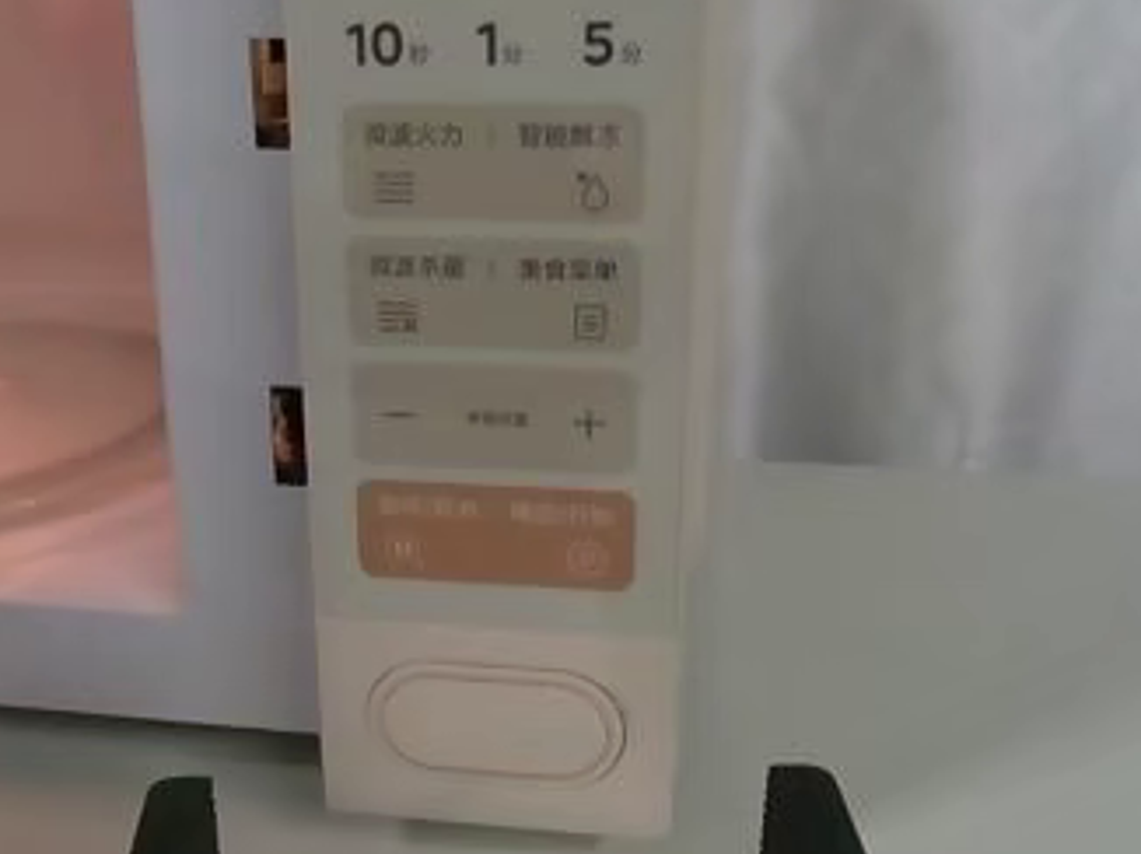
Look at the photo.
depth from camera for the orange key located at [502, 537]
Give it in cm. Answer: 29.1 cm
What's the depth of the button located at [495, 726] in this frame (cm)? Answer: 30.7 cm
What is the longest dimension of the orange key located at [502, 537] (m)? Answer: 0.058 m
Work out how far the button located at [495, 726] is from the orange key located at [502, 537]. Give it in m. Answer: 0.047 m
